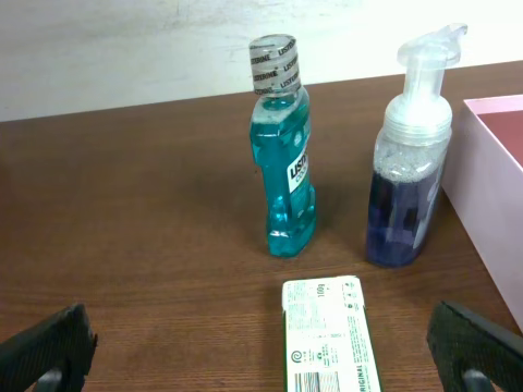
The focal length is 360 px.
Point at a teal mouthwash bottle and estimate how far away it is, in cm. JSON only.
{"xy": [284, 163], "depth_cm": 25.3}
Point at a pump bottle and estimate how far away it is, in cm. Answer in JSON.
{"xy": [405, 163], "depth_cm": 23.1}
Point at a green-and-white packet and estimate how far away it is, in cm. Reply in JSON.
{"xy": [328, 338], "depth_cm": 23.1}
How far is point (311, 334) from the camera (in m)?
0.235
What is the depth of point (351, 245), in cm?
31.5
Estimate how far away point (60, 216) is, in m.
0.402
